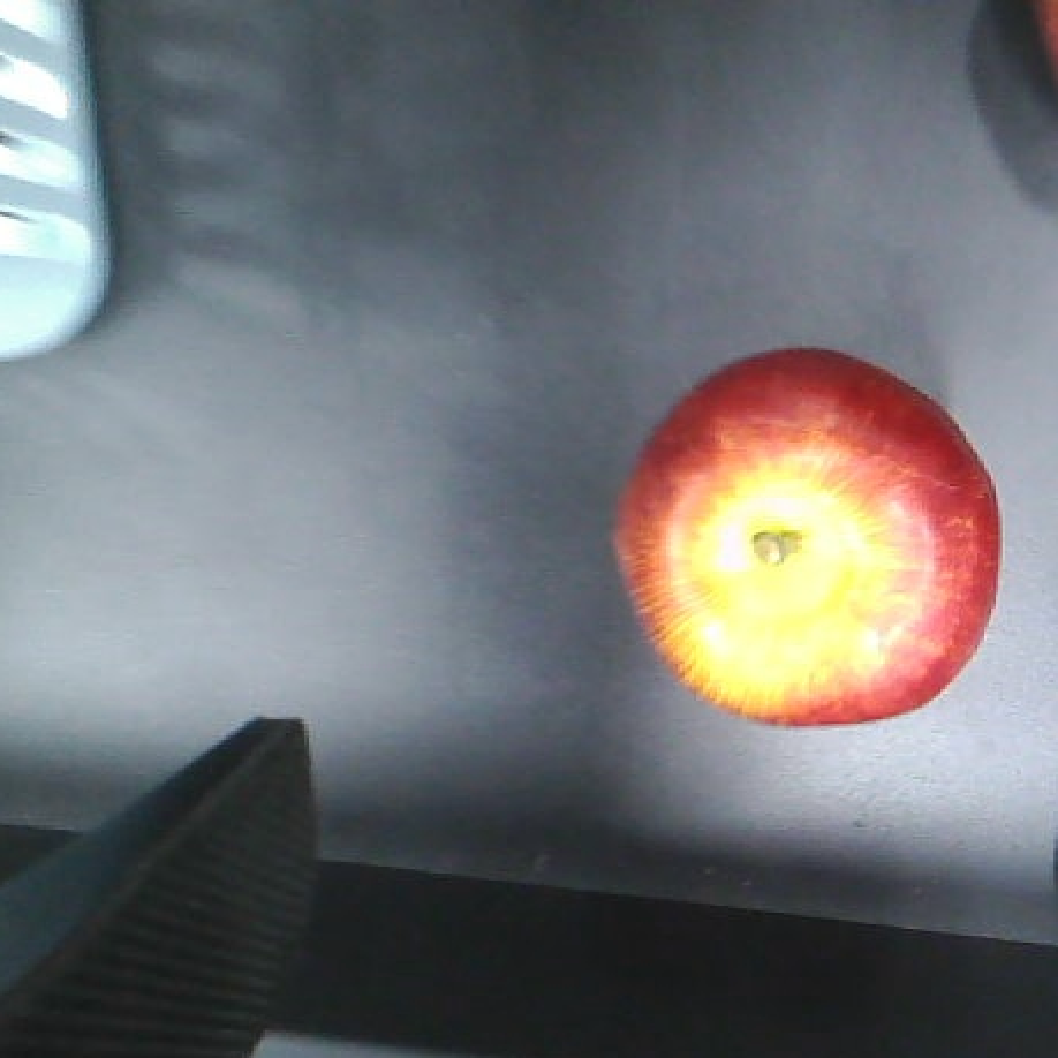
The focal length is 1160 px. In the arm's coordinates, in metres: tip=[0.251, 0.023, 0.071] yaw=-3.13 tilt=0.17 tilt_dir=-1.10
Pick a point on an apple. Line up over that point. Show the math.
Apple: at (807, 529)
Spot straight below the gripper: (722, 597)
Offset right in the image ≈ 0.015 m
Offset up in the image ≈ 0.014 m
Image right, in the arm's axes = (cos(yaw), sin(yaw)) = (cos(-3.13), sin(-3.13)) = (-1.000, -0.012)
Image up, in the arm's axes = (-sin(yaw), cos(yaw)) = (0.012, -1.000)
Move = offset right * image right + offset up * image up = 0.015 * (-1.000, -0.012) + 0.014 * (0.012, -1.000) = (-0.015, -0.014) m
Target = tip + move = (0.251, 0.023) + (-0.015, -0.014) = (0.236, 0.009) m
Distance to move = sqrt((-0.015)^2 + (-0.014)^2) = 0.021 m
Lined up before the move (within 0.02 m)? 0.021 >= 0.02, so no
